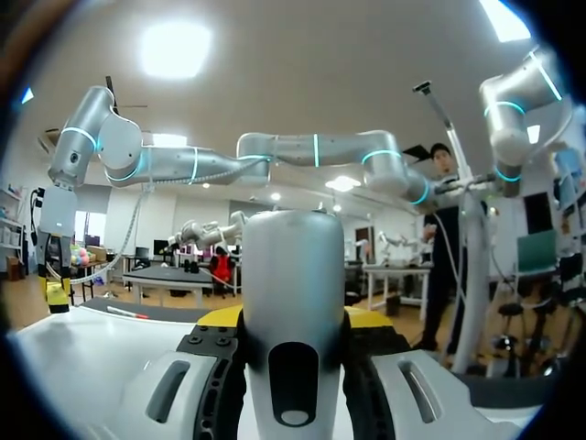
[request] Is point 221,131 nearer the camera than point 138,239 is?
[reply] yep
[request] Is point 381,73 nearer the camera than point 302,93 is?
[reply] yep
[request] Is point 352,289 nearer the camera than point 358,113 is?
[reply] nope
